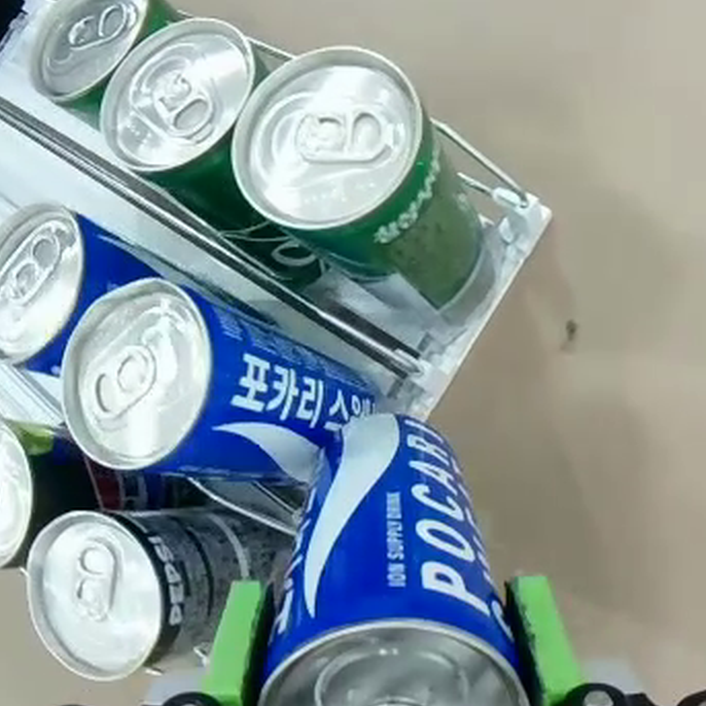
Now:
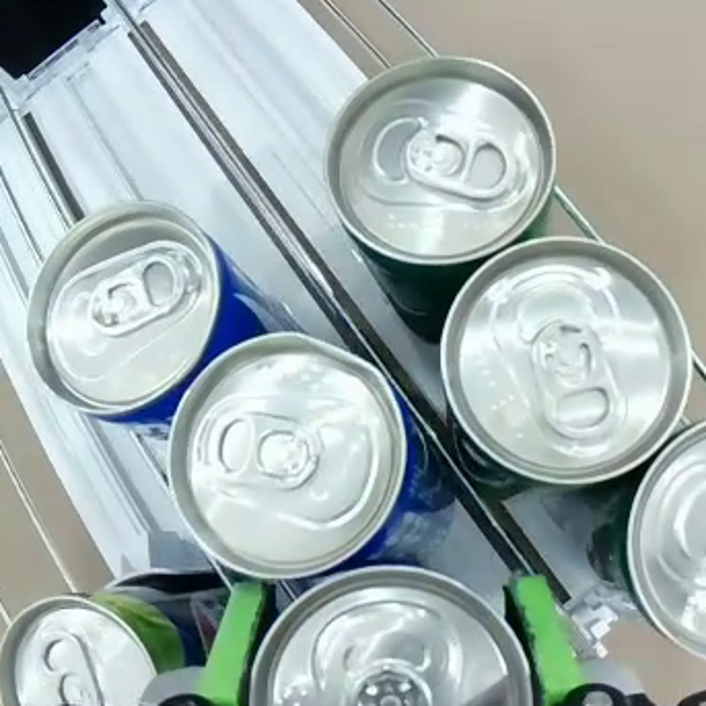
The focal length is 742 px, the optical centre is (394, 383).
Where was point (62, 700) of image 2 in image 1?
out of view
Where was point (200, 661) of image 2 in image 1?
[79, 453]
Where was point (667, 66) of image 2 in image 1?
out of view
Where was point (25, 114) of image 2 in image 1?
out of view
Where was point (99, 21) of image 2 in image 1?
out of view
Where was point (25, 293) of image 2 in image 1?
out of view
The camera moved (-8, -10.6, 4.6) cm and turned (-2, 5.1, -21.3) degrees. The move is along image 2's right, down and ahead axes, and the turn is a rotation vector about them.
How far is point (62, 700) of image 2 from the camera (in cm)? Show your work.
In image 1: out of view, so can't triangulate
Depth ≈ 16.7 cm
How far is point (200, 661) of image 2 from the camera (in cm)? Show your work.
In image 1: (79, 453)
Lens distortion: too large to triangulate
Depth ≈ 19.0 cm
